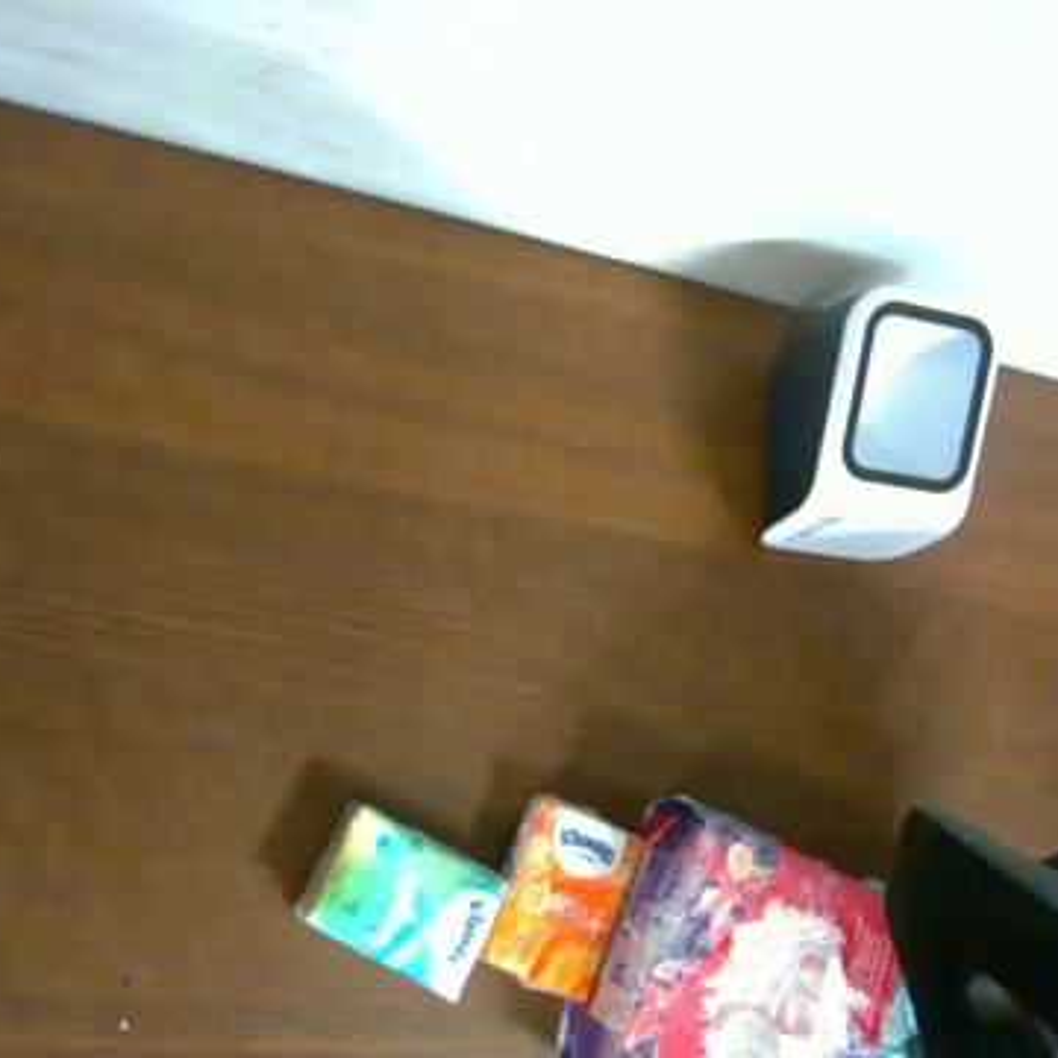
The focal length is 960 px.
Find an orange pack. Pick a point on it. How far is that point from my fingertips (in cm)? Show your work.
Where the fingertips would meet: pixel (417, 868), depth ≈ 9.5 cm
Orange pack: pixel (577, 853), depth ≈ 42.3 cm
Forward = object depth − fingertip depth = 42.3 − 9.5 = 32.8 cm
Right of the fingertips ≈ 6.8 cm
Down from the fingertips ≈ 10.9 cm
Distance = √(forward² + right² + down²) = √(32.8² + 6.8² + 10.9²) = 35.2 cm
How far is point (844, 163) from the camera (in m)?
0.423
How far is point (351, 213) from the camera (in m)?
0.484
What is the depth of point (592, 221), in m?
0.492
